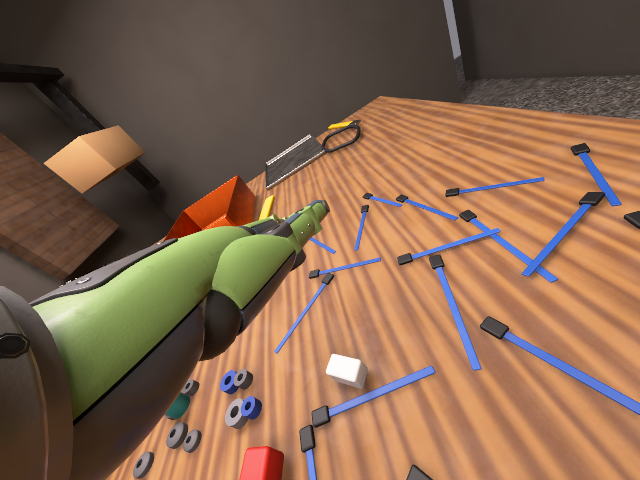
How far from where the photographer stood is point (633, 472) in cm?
19.7

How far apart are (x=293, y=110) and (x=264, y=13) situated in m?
0.688

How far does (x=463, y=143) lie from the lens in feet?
2.105

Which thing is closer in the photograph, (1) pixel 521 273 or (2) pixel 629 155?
(1) pixel 521 273

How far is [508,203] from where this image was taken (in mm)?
439

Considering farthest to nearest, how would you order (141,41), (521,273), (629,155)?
1. (141,41)
2. (629,155)
3. (521,273)

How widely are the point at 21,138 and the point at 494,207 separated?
261.4cm

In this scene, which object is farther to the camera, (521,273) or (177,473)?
(177,473)

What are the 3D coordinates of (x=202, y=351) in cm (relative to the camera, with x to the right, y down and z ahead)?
(-3.2, 3.0, 6.8)

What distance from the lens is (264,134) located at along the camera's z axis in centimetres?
234.1

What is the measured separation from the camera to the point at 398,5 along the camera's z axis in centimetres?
202.9

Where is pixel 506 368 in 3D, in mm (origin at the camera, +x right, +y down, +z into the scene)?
(211, 145, 281)

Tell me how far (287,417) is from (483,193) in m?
0.522

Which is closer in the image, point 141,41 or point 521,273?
point 521,273

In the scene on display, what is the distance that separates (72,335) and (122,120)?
2790 millimetres

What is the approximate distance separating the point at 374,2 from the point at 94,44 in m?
2.145

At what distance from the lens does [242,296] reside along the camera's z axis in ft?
0.268

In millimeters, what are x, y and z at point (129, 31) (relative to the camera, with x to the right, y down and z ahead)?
(-1392, -1524, 1818)

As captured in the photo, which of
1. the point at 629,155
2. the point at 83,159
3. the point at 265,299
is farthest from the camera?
the point at 83,159

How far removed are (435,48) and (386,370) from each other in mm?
2845

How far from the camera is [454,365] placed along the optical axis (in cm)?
30.8

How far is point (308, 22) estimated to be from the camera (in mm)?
1979

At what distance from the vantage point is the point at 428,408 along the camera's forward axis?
29.0 centimetres
